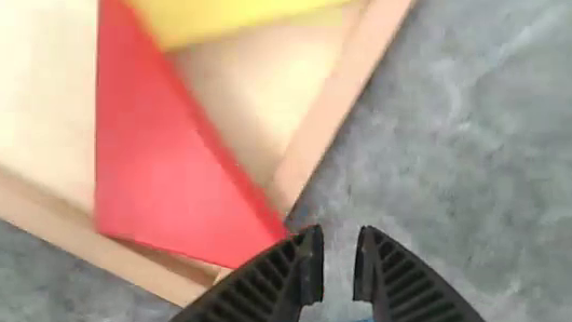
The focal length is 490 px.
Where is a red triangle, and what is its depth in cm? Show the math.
Position in the image: (173, 191)
Endpoints: (96, 181), (200, 108)
Apparent span = √((200 − 96)² + (181 − 108)²) = 127 px
Physical span ≈ 3.7 cm
Distance from the camera = focal length × physical span / apparent span = 490 × 3.7 / 127 = 14.3 cm
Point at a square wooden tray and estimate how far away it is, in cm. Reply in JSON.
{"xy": [278, 85], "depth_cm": 14.4}
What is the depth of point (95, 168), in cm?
13.9
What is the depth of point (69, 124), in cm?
14.6
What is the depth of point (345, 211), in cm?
15.6
